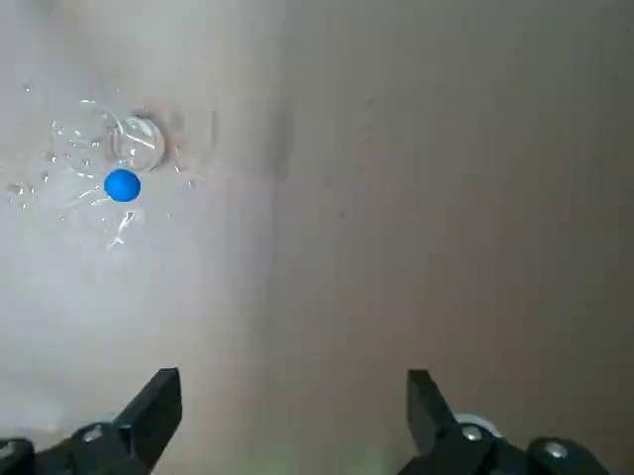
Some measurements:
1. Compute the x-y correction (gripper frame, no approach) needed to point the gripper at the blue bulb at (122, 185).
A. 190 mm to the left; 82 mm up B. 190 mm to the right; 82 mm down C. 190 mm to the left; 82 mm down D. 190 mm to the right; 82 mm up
A
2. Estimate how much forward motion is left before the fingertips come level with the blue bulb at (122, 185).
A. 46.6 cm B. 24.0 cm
B
